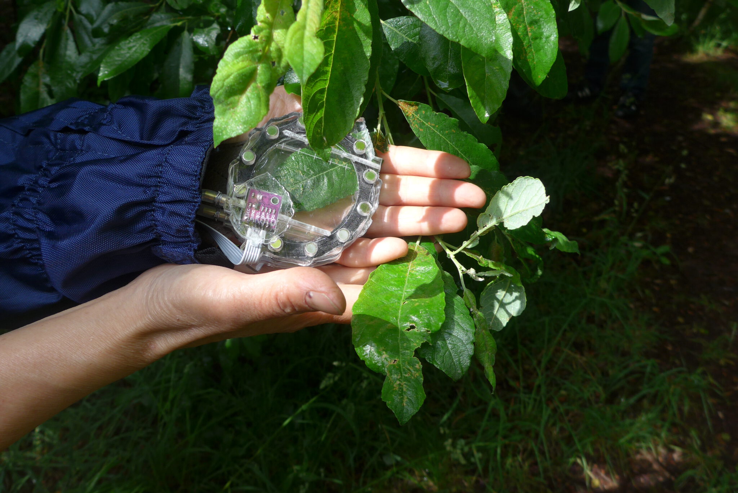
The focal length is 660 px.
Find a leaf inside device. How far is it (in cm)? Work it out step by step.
Location: (316, 180)
Edge pixels: (274, 174), (358, 186)
Size in pixels = sqrt((358 - 274)^2 + (186 - 174)^2) = 85 px
Actual size ≈ 4.4 cm
Depth = focal length * actual size / size in pixels = 660 * 4.4 / 85 = 34.2 cm
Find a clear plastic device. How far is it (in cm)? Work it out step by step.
Location: (297, 195)
Edge pixels: (210, 216), (380, 164)
Size in pixels = sqrt((380 - 210)^2 + (216 - 164)^2) = 178 px
Actual size ≈ 9.7 cm
Depth = focal length * actual size / size in pixels = 660 * 9.7 / 178 = 36.0 cm
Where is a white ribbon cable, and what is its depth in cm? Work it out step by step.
Location: (233, 249)
Edge pixels: (195, 220), (256, 261)
Size in pixels = sqrt((256 - 195)^2 + (261 - 220)^2) = 73 px
Actual size ≈ 4.1 cm
Depth = focal length * actual size / size in pixels = 660 * 4.1 / 73 = 37.1 cm
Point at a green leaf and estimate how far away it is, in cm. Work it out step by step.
Location: (398, 325)
Edge pixels: (398, 420), (412, 244)
Size in pixels = sqrt((412 - 398)^2 + (420 - 244)^2) = 177 px
Actual size ≈ 8.0 cm
Depth = focal length * actual size / size in pixels = 660 * 8.0 / 177 = 29.8 cm
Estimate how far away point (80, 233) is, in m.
0.350
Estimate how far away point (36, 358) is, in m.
0.347
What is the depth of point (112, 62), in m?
0.379
